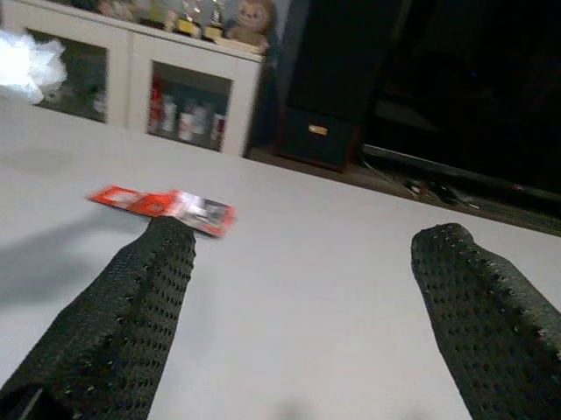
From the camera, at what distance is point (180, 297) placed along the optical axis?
9.1 centimetres

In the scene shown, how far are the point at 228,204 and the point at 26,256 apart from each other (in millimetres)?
222

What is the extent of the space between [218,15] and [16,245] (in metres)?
1.11

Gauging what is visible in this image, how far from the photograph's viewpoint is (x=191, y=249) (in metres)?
0.10

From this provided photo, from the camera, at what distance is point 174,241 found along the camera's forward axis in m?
0.09

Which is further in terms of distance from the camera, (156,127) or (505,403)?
(156,127)

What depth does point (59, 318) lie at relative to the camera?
0.06m

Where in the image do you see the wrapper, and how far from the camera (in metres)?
[163,202], 0.387 metres

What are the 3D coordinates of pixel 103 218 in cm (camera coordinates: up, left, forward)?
(-1.2, 16.7, 34.5)

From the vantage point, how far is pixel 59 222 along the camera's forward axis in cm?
31.9

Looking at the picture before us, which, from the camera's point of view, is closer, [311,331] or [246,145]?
[311,331]

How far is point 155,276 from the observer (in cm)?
7.3

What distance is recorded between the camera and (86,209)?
35.1 cm

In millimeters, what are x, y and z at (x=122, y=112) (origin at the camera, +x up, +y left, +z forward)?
(273, 446, 1028)

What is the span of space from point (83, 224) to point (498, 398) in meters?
0.34

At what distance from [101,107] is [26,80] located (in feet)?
3.17

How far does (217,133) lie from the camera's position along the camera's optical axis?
3.589 feet
